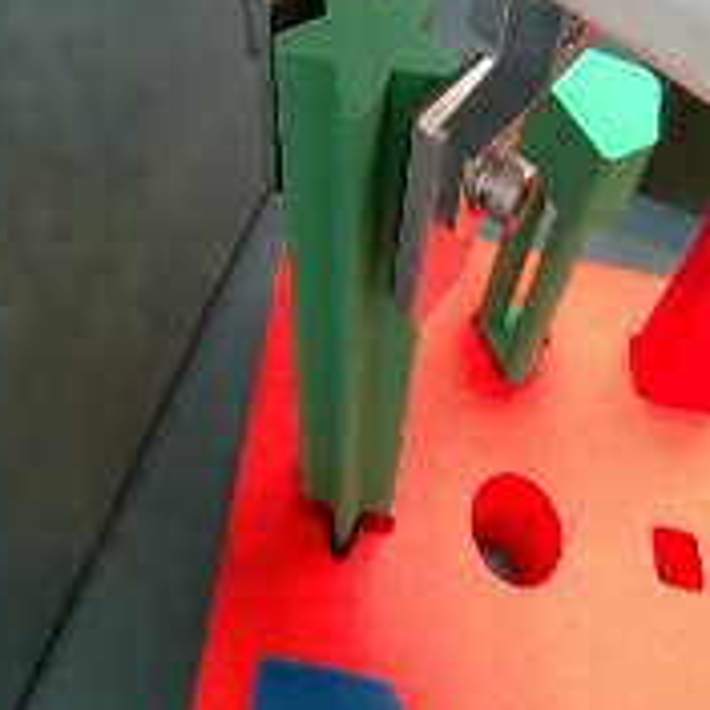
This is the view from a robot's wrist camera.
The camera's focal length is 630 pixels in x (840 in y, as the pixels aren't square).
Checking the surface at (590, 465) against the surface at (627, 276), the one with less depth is the surface at (590, 465).
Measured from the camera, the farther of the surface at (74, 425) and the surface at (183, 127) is the surface at (183, 127).
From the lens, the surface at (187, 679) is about 0.254 m away.
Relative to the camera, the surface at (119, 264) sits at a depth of 0.291 m.
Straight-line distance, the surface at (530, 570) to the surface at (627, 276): 0.121 m.
